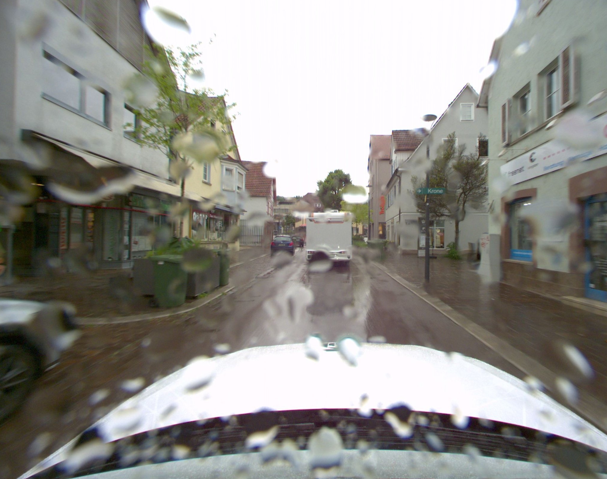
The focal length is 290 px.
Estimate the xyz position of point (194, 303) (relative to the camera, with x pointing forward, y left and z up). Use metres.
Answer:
(6.96, 2.47, -1.44)

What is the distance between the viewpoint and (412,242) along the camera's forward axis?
20.8 metres

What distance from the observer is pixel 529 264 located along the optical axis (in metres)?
7.06

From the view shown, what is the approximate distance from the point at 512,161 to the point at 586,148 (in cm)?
280

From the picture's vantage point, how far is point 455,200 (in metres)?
16.9

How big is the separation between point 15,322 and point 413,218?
21.0m

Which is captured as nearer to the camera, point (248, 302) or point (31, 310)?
point (31, 310)

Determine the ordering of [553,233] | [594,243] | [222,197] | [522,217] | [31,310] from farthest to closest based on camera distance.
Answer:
[222,197], [522,217], [553,233], [594,243], [31,310]

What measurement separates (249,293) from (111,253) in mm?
6834

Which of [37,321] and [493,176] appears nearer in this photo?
[37,321]

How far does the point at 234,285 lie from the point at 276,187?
33.8 meters

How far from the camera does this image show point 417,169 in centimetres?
2058

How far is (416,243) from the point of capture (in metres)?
20.7

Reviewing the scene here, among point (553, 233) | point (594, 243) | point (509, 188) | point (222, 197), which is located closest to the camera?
point (594, 243)

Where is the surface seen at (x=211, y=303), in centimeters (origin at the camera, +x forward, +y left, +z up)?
(697, 209, -145)

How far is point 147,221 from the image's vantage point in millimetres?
13191

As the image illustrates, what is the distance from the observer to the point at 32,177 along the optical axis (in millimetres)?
9422

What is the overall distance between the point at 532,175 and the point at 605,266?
2.86 m

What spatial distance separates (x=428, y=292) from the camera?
6.93 metres

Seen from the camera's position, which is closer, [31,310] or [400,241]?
[31,310]

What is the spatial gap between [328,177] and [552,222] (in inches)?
1405

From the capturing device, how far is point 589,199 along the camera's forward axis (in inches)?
209

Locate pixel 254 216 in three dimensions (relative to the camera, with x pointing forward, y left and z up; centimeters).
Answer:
(3426, 556, 269)
